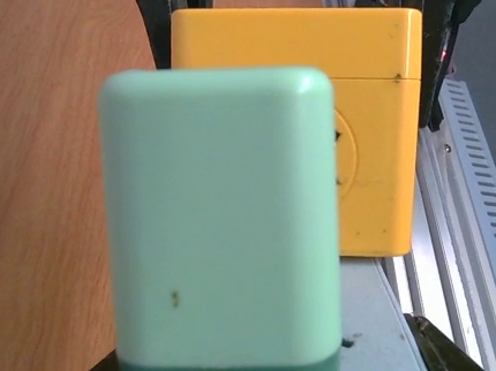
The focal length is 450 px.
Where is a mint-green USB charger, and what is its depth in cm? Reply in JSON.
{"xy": [219, 178], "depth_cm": 6.0}
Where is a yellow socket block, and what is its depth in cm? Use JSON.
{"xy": [366, 48], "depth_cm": 10.2}
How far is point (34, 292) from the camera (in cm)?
27.1
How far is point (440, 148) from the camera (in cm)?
43.6
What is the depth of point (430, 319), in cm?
33.0
